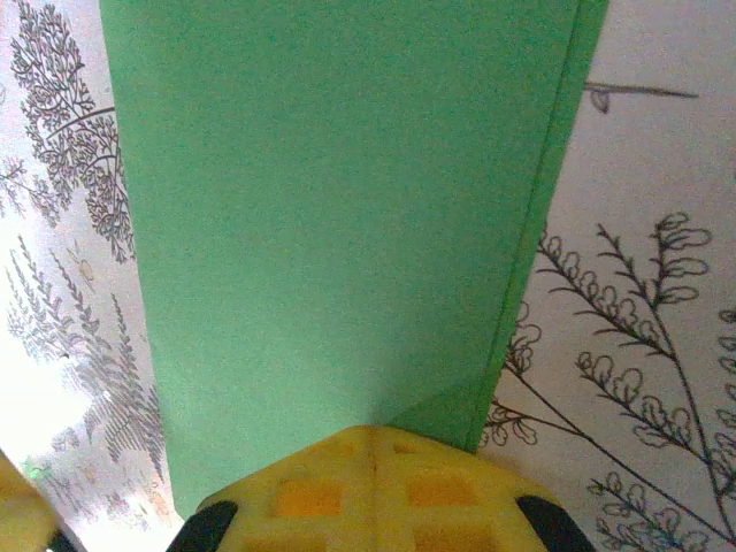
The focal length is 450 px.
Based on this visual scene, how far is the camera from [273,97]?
79 mm

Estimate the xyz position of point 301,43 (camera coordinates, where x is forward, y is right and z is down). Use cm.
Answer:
(7.2, -1.1, -3.7)

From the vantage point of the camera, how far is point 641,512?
6.4 centimetres

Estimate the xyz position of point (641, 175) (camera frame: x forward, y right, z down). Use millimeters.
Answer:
(51, 31, -11)

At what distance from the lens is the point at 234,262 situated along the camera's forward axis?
0.332ft

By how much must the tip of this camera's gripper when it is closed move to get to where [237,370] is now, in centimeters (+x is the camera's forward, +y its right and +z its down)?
(2.2, -3.6, -1.1)

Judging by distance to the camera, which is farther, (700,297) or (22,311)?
(22,311)

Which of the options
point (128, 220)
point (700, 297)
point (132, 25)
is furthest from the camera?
point (128, 220)

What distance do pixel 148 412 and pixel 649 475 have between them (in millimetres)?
156

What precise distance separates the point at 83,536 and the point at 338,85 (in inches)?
14.22

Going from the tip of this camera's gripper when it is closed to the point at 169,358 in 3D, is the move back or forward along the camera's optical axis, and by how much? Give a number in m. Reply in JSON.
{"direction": "forward", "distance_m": 0.043}

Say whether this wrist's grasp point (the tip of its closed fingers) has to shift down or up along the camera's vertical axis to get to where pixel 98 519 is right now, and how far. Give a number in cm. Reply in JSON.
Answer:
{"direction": "down", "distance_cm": 10.7}

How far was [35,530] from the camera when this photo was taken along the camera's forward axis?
5.15 inches

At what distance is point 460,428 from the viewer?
7.9 cm

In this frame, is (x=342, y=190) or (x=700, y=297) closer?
(x=700, y=297)

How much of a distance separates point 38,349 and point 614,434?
25.1 cm

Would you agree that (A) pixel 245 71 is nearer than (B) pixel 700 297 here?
No

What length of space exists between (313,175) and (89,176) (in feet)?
0.29

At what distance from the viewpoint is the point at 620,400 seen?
0.200 ft

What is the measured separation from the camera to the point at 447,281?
0.07 metres

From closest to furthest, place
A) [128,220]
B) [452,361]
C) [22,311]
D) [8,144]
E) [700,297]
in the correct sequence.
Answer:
1. [700,297]
2. [452,361]
3. [128,220]
4. [8,144]
5. [22,311]

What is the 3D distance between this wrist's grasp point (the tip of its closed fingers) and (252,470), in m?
0.05

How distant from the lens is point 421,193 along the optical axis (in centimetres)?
6.8

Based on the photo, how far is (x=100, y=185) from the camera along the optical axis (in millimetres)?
126

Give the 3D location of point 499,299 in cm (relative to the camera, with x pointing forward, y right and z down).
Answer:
(6.6, 1.9, 0.4)

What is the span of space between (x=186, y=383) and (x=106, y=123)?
7.5 cm

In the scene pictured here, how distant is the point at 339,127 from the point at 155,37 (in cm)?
5.1
